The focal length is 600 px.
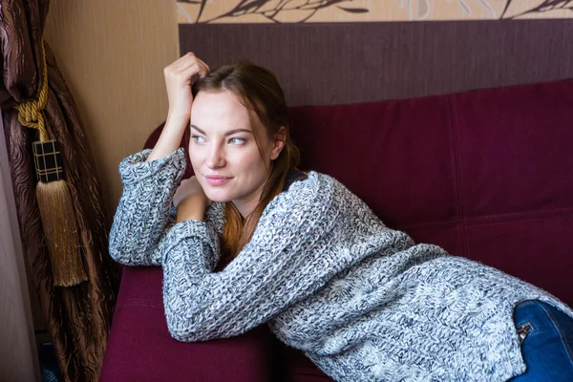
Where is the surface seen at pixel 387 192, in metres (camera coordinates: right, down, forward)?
(0.27, 0.00, 1.60)

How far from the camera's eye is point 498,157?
5.26 feet

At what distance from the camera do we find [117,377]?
3.55 ft

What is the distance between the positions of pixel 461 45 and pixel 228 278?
116 cm

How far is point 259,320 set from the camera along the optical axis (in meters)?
1.22

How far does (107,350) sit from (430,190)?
91 centimetres

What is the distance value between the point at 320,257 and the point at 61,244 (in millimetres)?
764

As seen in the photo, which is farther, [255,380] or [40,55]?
[40,55]

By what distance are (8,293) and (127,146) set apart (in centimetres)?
55

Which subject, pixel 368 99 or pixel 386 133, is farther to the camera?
pixel 368 99

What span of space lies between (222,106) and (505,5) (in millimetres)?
1070

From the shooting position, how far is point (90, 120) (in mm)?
1819

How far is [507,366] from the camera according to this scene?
1.11 m

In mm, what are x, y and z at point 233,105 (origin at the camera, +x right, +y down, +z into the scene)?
(-116, -187, 1319)

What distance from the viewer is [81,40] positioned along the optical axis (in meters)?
1.74

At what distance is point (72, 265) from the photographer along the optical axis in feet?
5.38

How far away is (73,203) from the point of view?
163 centimetres

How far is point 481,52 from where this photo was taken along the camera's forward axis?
1.92 m

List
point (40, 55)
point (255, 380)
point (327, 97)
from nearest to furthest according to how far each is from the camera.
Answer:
point (255, 380) < point (40, 55) < point (327, 97)

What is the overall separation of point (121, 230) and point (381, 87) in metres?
0.95

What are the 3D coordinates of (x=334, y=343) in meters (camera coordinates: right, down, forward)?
(0.10, 0.33, 1.29)

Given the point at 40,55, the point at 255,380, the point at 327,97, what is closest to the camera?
the point at 255,380

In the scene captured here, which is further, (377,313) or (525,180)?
(525,180)
